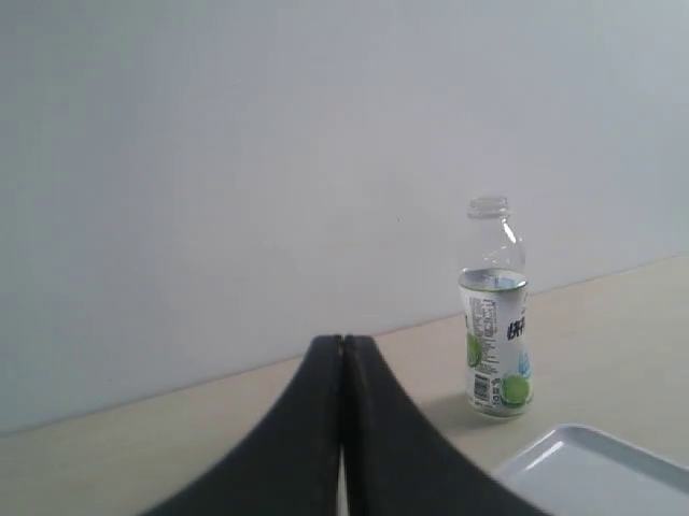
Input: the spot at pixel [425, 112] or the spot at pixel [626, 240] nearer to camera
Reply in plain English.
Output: For the spot at pixel [425, 112] versus the spot at pixel [626, 240], closer to the camera is the spot at pixel [425, 112].
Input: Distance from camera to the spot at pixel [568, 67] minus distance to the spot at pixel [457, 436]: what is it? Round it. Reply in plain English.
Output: The distance from the camera to the spot at pixel [568, 67] exceeds that to the spot at pixel [457, 436] by 29 centimeters.
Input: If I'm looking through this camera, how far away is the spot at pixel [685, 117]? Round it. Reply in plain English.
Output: The spot at pixel [685, 117] is at a depth of 93 centimeters.
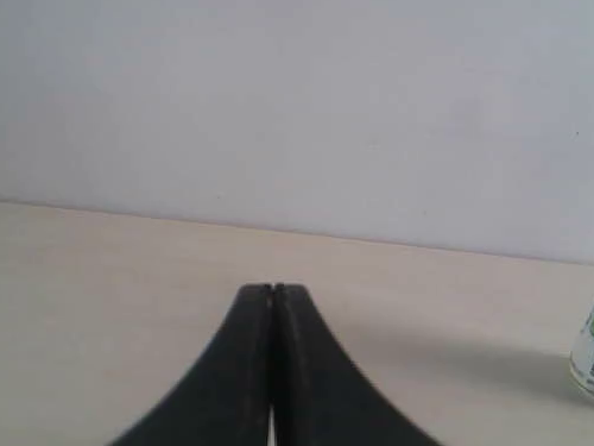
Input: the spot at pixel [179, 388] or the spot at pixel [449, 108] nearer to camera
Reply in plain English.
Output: For the spot at pixel [179, 388] versus the spot at pixel [449, 108], closer to the camera is the spot at pixel [179, 388].
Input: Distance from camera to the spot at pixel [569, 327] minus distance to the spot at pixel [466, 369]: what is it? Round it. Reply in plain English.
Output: The distance from the camera to the spot at pixel [569, 327] exceeds that to the spot at pixel [466, 369] by 9 centimeters.
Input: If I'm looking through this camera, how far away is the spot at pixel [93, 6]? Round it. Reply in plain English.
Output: The spot at pixel [93, 6] is at a depth of 60 centimeters.
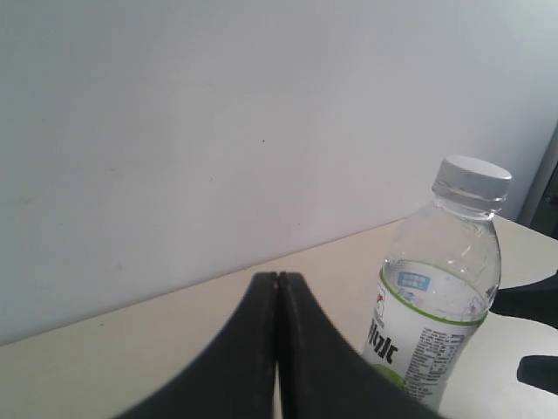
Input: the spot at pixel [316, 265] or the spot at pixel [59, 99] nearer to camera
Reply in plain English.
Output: For the spot at pixel [316, 265] versus the spot at pixel [59, 99], closer to the camera is the spot at pixel [59, 99].
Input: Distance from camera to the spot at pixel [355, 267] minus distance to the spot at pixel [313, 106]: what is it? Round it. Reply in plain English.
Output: The distance from the camera to the spot at pixel [355, 267] exceeds that to the spot at pixel [313, 106] by 9 centimeters.
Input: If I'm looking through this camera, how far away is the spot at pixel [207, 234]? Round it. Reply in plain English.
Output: The spot at pixel [207, 234] is at a depth of 47 centimeters.
